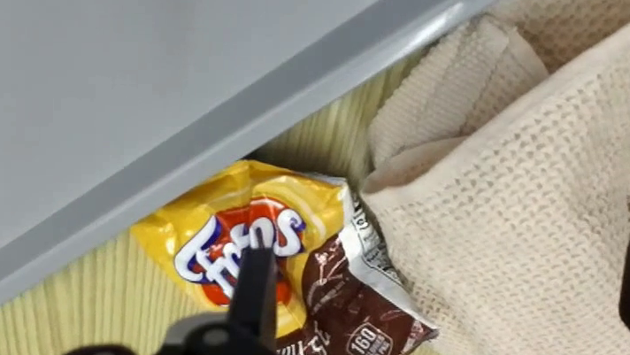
What depth would a depth sensor at the camera report for the point at (448, 293)? (Unit: cm) Answer in JSON.
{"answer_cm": 26.9}
Under 48 cm from the camera, the point at (461, 291)? Answer in JSON.
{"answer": true}
I need to know which is nearer the camera, the point at (592, 340) or the point at (444, 163). Answer in JSON.
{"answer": "point at (444, 163)"}
